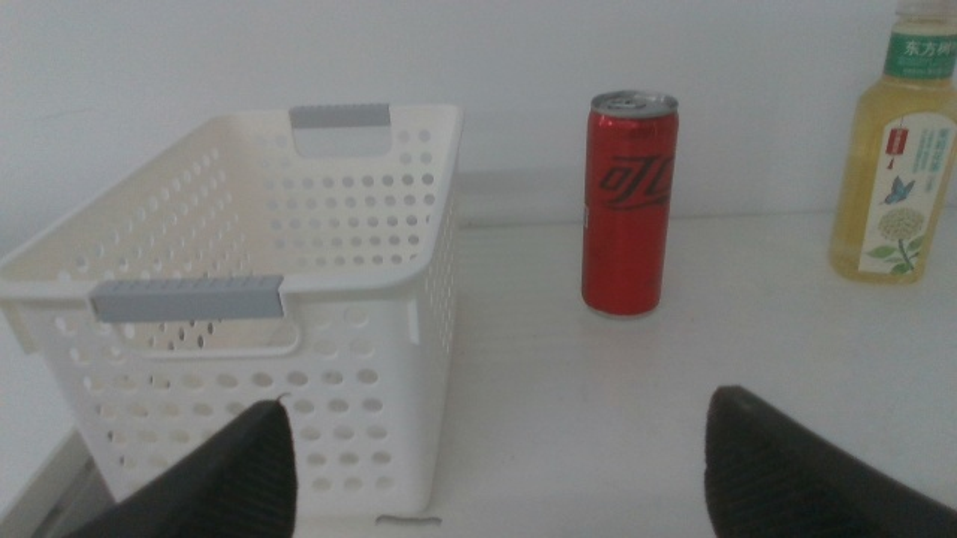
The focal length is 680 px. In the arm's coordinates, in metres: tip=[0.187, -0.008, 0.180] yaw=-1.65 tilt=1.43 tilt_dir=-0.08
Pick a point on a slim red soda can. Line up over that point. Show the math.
Slim red soda can: pixel (631, 205)
Spot straight below the gripper: below the picture
Error right in the picture ≈ 0.094 m
Error up in the picture ≈ 0.306 m
Picture right, in the arm's axes = (cos(yaw), sin(yaw)) = (cos(-1.65), sin(-1.65)) = (-0.079, -0.997)
Picture up, in the arm's axes = (-sin(yaw), cos(yaw)) = (0.997, -0.079)
Move = error right × picture right + error up × picture up = 0.094 × (-0.079, -0.997) + 0.306 × (0.997, -0.079) = (0.298, -0.118) m
Target = tip + move = (0.187, -0.008) + (0.298, -0.118) = (0.485, -0.126) m
Length of the move = √(0.298² + (-0.118)²) = 0.321 m
Already lined up (within 0.02 m)? 0.321 ≥ 0.02, so no
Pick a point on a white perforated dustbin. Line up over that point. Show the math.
White perforated dustbin: pixel (359, 299)
Spot straight below the gripper: below the picture
Error right in the picture ≈ -0.047 m
Error up in the picture ≈ 0.123 m
Picture right, in the arm's axes = (cos(yaw), sin(yaw)) = (cos(-1.65), sin(-1.65)) = (-0.079, -0.997)
Picture up, in the arm's axes = (-sin(yaw), cos(yaw)) = (0.997, -0.079)
Move = error right × picture right + error up × picture up = -0.047 × (-0.079, -0.997) + 0.123 × (0.997, -0.079) = (0.126, 0.037) m
Target = tip + move = (0.187, -0.008) + (0.126, 0.037) = (0.313, 0.029) m
Length of the move = √(0.126² + 0.037²) = 0.131 m
Already lined up (within 0.02 m)? 0.131 ≥ 0.02, so no
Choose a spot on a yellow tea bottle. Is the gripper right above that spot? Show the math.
Yellow tea bottle: pixel (897, 150)
Spot straight below the gripper: below the picture
Error right in the picture ≈ 0.277 m
Error up in the picture ≈ 0.342 m
Picture right, in the arm's axes = (cos(yaw), sin(yaw)) = (cos(-1.65), sin(-1.65)) = (-0.079, -0.997)
Picture up, in the arm's axes = (-sin(yaw), cos(yaw)) = (0.997, -0.079)
Move = error right × picture right + error up × picture up = 0.277 × (-0.079, -0.997) + 0.342 × (0.997, -0.079) = (0.319, -0.303) m
Target = tip + move = (0.187, -0.008) + (0.319, -0.303) = (0.506, -0.311) m
Length of the move = √(0.319² + (-0.303)²) = 0.440 m
Lined up (within 0.02 m)? 0.440 ≥ 0.02, so no
